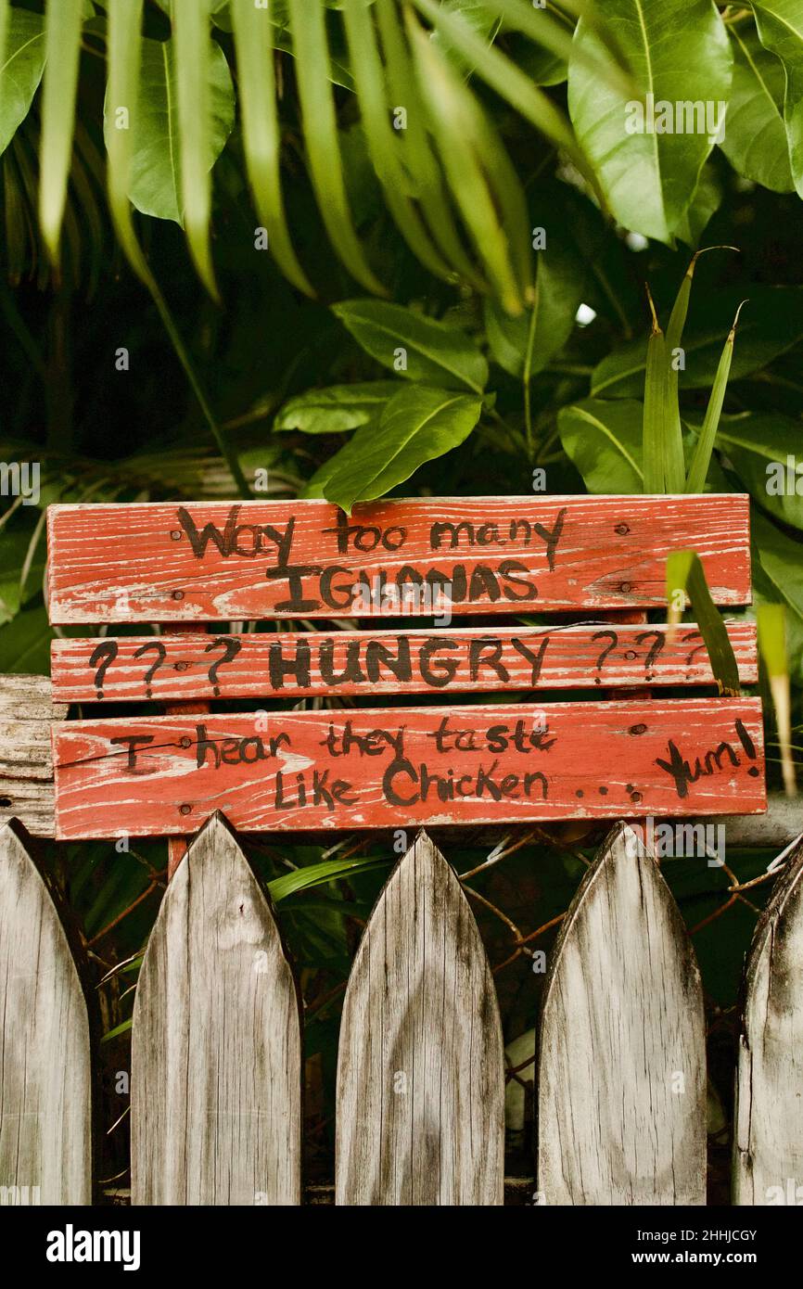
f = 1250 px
> Work out how far the sign board plank at (409,766) is from the spot at pixel (324,546).
[A] 34 mm
[B] 60 mm
[C] 193 mm
[D] 108 mm
C
> How far away from the viewer does the spot at pixel (379,668) sit?
[A] 1017 mm
[B] 487 mm
A
> the green leaf at (167,129) further than 2000 mm from cam
[A] Yes
[B] No
B
